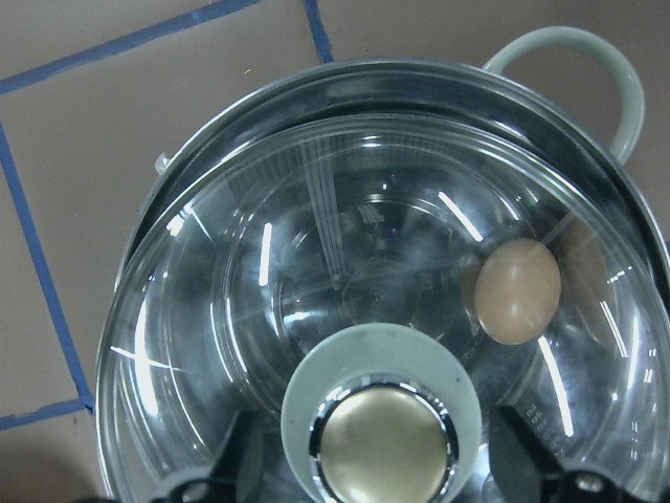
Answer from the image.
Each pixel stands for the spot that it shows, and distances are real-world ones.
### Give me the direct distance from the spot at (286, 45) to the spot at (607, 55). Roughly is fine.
8 inches

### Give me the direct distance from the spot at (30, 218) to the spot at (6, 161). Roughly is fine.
2 inches

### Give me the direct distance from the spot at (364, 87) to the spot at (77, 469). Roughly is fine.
14 inches

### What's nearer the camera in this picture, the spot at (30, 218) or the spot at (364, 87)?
the spot at (364, 87)

